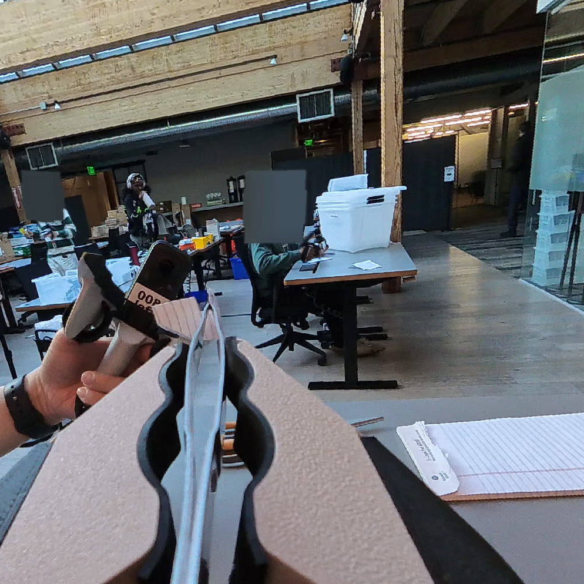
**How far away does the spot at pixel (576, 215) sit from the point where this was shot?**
465 cm

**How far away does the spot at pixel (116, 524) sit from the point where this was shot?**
7 cm

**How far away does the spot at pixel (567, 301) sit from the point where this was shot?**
473 cm

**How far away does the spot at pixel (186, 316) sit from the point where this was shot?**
40 cm

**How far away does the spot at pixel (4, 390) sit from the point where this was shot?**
41 cm

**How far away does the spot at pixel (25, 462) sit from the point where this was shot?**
8 cm

